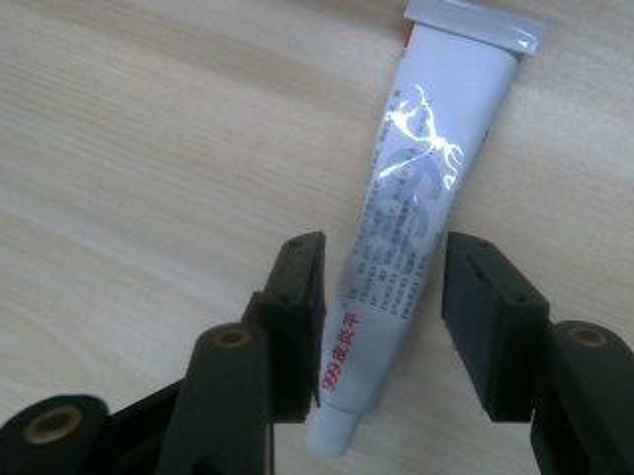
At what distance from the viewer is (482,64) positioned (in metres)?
0.10

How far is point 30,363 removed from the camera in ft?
0.53

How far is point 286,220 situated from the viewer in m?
0.13

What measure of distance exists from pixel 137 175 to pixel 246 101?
0.04 meters

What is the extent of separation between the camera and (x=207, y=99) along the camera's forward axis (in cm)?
13.0

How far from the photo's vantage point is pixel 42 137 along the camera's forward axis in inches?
5.73

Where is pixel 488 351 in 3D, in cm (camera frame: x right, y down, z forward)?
(3.0, 2.0, 7.2)

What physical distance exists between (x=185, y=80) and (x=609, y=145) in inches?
4.68

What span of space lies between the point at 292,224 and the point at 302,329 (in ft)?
0.20

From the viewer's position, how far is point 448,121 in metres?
0.11

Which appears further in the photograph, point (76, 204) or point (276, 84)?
point (76, 204)

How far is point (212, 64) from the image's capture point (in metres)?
0.13

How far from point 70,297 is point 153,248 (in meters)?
0.04

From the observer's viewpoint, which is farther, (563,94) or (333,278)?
(333,278)

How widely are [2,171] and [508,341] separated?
0.539 ft

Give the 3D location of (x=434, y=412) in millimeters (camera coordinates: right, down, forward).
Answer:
(38, 56, 134)

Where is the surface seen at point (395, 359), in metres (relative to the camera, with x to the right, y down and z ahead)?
(0.023, 0.035, 0.122)

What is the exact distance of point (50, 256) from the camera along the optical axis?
15.2cm

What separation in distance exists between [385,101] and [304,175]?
0.03m

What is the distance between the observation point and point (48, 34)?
140mm

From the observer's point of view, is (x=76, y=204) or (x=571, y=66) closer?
(x=571, y=66)
